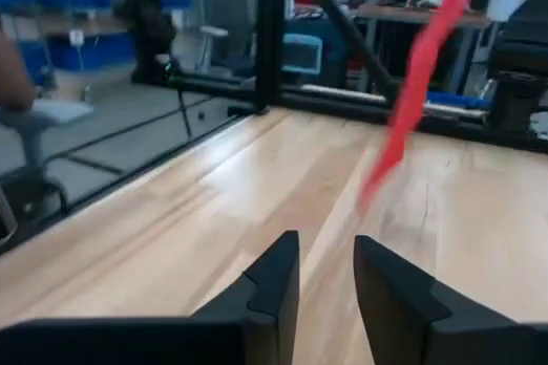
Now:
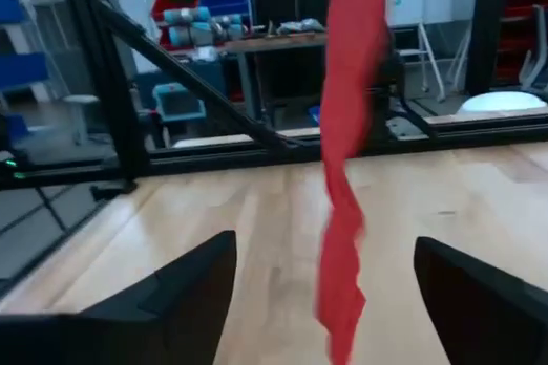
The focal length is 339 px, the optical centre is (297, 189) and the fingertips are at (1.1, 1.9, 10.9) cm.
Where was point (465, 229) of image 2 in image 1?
out of view
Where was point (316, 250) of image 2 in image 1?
[429, 209]
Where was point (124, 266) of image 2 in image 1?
[240, 181]
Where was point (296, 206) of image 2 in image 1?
[414, 168]
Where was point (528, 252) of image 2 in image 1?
out of view
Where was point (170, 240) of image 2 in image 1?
[291, 164]
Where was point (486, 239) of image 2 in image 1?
out of view
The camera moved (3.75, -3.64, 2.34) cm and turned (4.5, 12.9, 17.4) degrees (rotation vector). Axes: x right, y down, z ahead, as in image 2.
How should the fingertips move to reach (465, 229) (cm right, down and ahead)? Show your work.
Same point in image 1: out of view, so can't triangulate
Estimated depth: about 30.2 cm
Right of the camera = (x - centre x) * depth / focal length = (465 - 297) * 30.2 / 339 = 15.0 cm
Down from the camera = (y - centre y) * depth / focal length = (229 - 189) * 30.2 / 339 = 3.6 cm
Offset = (right, down, depth) - fingertips = (15.0, 3.6, 30.2) - (1.1, 1.9, 10.9) = (13.9, 1.7, 19.3) cm
Would the fingertips close on that exact spot? no
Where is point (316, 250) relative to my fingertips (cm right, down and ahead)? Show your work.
Same point in image 1: (429, 209)
Lens distortion: small
Corrected for the turn = (429, 209) rotated by (-4.5, -12.9, -17.4) degrees = (352, 206)
Disparity in y = 206 - 250 = -44 px
Pixels from centre = 206 - 189 = 17 px
Depth = (focal length * move down - pixels from centre * move ahead) / disparity = (339 * (-3.64) - 17 * 2.34) / (-44) = (-1233.96 - 39.78) / (-44) = -1273.74 / (-44) = 28.9 cm
Right of the camera = (x - centre x) * depth / focal length = (316 - 297) * 28.9 / 339 = 1.6 cm
Down from the camera = (y - centre y) * depth / focal length = (250 - 189) * 28.9 / 339 = 5.2 cm
Offset = (right, down, depth) - fingertips = (1.6, 5.2, 28.9) - (1.1, 1.9, 10.9) = (0.5, 3.3, 18.0) cm
Would the fingertips close on that exact spot? no
